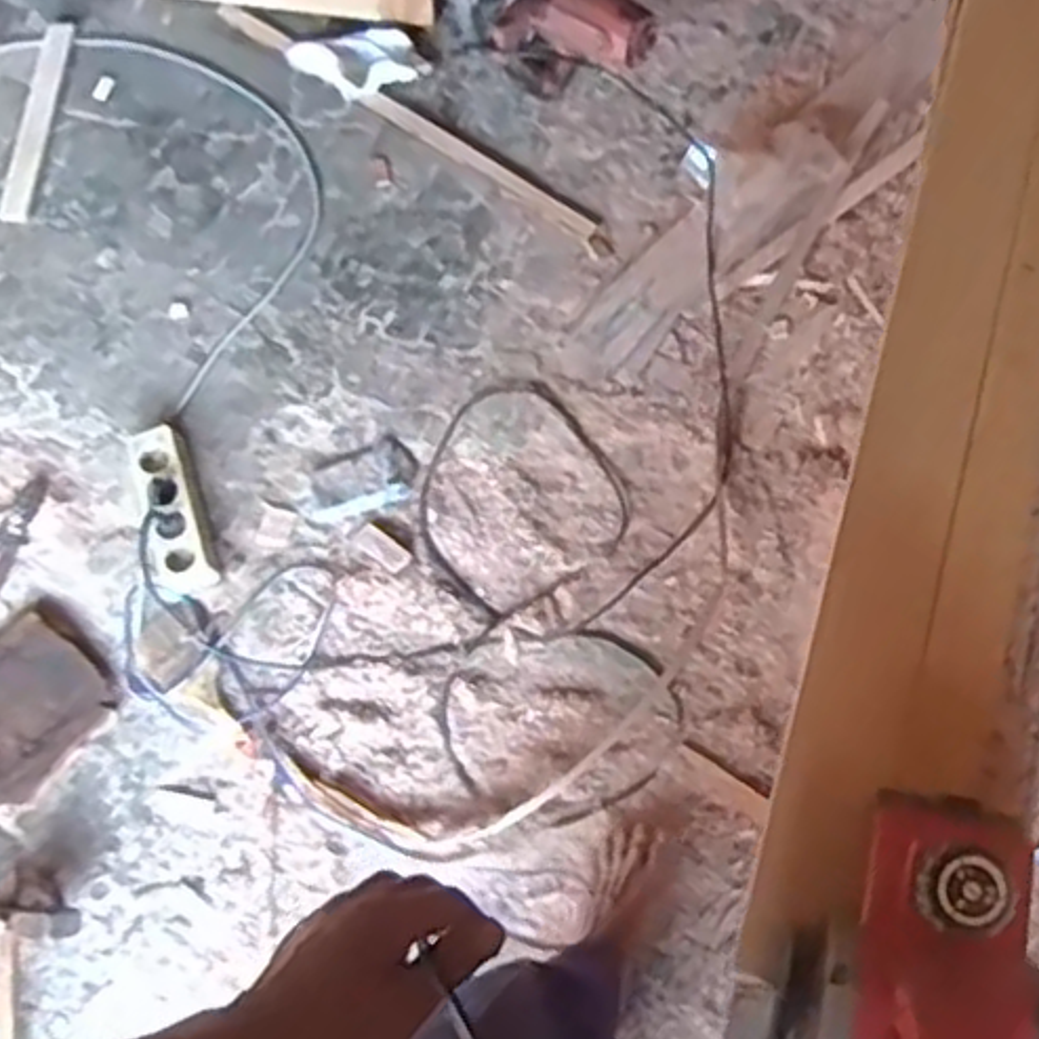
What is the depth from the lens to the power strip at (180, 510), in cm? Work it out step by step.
Edge pixels: (151, 425), (194, 598)
Physical size across the line of sight ≈ 21.3 cm
Size in pixels = sqrt((194 - 151)^2 + (598 - 425)^2) = 178 px
Focal length ≈ 1190 px
Depth = focal length * physical size / size in pixels = 1190 * 21.3 / 178 = 142.4 cm
